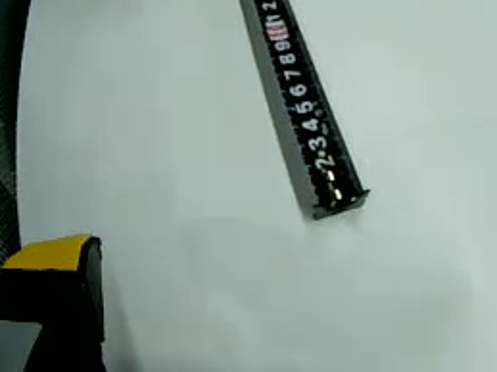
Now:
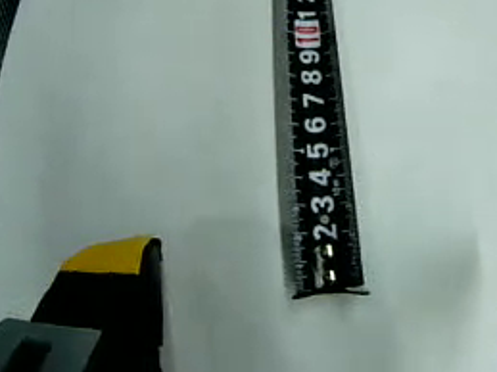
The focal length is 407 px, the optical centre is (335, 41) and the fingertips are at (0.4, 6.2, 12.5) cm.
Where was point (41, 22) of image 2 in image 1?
[45, 71]
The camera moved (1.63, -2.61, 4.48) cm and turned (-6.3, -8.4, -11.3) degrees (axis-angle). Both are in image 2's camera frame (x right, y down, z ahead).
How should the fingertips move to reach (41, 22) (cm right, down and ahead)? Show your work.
In image 1: (45, 71)
Lens distortion: large, but it has little effect on this depth
Corrected for the turn = (45, 71) rotated by (6.3, 8.4, 11.3) degrees = (130, -21)
Disparity in x = 130 - 41 = 89 px
Pixels from centre = 130 - 335 = -205 px
Depth = (focal length * move right - pixels from centre * move ahead) / disparity = (407 * 1.63 - (-205) * 4.48) / 89 = (663.41 - (-918.4)) / 89 = 1581.81 / 89 = 17.8 cm
Right of the camera: about -15.9 cm
Down from the camera: about -1.0 cm
Offset = (right, down, depth) - fingertips = (-15.9, -1.0, 17.8) - (0.4, 6.2, 12.5) = (-16.3, -7.2, 5.3) cm
Is that point where the fingertips would close? no
